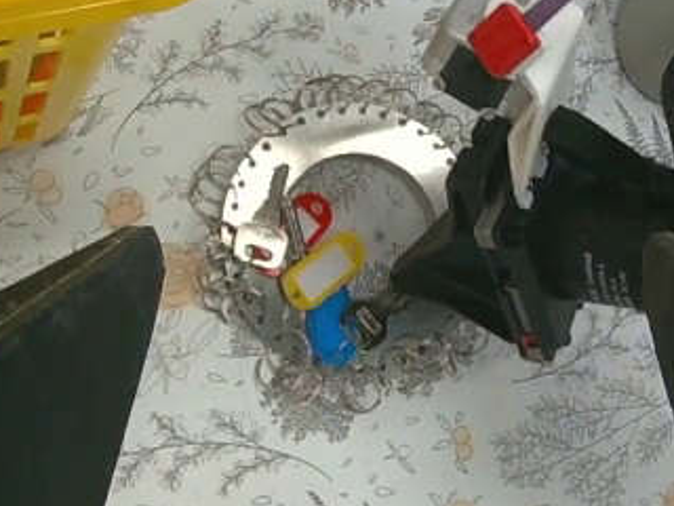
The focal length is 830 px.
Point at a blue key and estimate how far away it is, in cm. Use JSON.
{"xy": [331, 346], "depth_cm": 39.4}
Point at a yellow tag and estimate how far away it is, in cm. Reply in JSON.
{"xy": [331, 266], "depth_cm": 40.1}
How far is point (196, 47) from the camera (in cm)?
42.0
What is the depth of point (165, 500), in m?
0.363
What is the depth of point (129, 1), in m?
0.176
